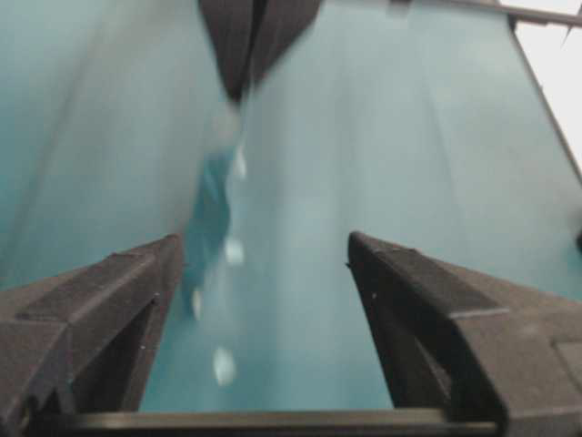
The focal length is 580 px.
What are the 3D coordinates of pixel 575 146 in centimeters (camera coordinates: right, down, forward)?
(29.0, -6.7, 56.7)

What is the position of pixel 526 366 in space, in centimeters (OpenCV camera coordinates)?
(3.1, 1.9, 7.3)

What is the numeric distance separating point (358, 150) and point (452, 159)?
8.8cm

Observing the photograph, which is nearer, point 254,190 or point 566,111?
point 254,190

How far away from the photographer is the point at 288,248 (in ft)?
1.387

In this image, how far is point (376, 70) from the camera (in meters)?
0.603

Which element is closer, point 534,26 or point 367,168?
point 367,168

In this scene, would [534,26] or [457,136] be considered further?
[534,26]

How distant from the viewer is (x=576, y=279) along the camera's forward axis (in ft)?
1.480

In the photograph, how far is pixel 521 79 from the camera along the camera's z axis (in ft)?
2.090

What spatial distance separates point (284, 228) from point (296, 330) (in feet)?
0.286

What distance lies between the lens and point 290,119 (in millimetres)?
525

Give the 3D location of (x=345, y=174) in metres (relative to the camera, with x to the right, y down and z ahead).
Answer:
(0.054, -0.034, 0.486)

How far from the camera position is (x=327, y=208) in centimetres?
45.6

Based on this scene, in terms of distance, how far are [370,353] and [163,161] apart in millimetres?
221

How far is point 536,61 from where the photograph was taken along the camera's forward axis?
2.209 ft

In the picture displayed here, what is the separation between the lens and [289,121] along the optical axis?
52.3cm

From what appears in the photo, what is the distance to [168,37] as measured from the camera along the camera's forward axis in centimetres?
59.1

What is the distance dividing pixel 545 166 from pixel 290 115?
9.55 inches

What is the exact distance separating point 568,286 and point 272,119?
28.0 centimetres

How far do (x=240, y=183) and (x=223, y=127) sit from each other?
0.070m
